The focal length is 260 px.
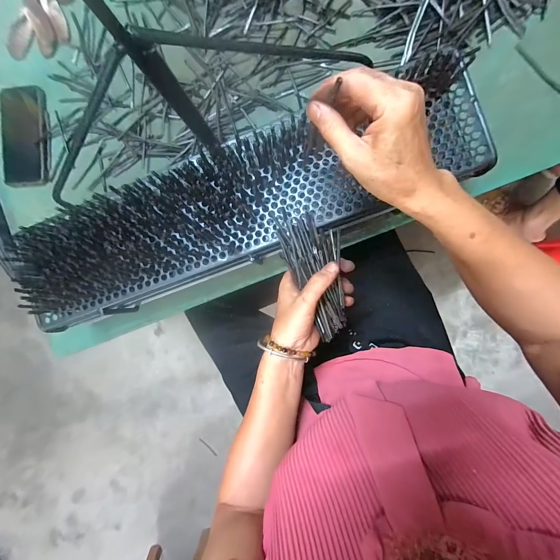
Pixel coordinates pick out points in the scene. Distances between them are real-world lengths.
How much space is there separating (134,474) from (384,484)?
1.431m

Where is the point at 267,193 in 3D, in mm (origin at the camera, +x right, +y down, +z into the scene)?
(-15, -107, 324)

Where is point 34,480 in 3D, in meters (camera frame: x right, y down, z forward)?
(-1.121, 0.915, 1.188)

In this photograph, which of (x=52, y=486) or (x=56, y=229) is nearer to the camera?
(x=56, y=229)

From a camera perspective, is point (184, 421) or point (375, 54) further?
point (184, 421)

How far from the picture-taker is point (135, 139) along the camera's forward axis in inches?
17.08

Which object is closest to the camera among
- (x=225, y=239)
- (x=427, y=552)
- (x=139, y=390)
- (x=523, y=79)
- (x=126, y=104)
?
(x=427, y=552)

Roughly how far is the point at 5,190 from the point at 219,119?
399 mm

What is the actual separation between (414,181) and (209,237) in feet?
0.762

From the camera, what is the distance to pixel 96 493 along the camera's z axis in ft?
3.886

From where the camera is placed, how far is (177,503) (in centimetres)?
117.5

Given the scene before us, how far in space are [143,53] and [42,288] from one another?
0.979ft

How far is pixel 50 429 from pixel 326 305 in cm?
144.3

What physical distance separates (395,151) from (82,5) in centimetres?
60.1

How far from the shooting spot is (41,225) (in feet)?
1.095

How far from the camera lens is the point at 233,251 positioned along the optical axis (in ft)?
1.080

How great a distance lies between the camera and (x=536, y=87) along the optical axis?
14.34 inches

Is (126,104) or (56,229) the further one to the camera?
(126,104)

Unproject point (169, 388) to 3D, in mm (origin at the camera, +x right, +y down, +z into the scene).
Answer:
(-470, 465, 1109)

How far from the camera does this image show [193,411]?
110.0cm

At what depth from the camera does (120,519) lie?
4.027 feet

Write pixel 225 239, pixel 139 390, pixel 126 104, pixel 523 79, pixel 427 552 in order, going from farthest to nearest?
pixel 139 390
pixel 126 104
pixel 523 79
pixel 225 239
pixel 427 552

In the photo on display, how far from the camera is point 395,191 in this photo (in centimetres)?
22.1
